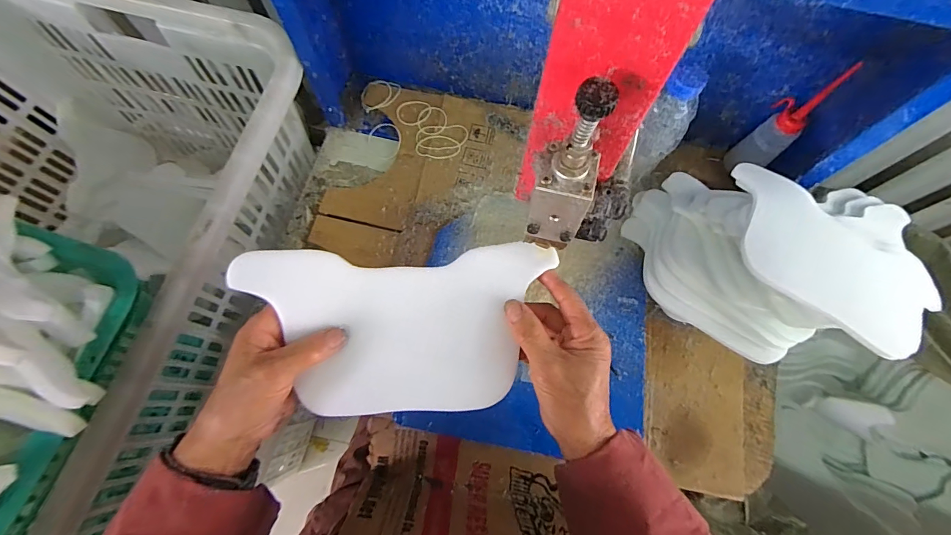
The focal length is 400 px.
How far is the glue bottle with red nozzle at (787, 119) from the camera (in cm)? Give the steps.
Edges: (726, 170), (862, 63)
Actual size ~ 22.9 cm
Size in pixels = sqrt((862 - 726)**2 + (170 - 63)**2) = 173 px
Distance = focal length * actual size / size in pixels = 400 * 22.9 / 173 = 52.9 cm
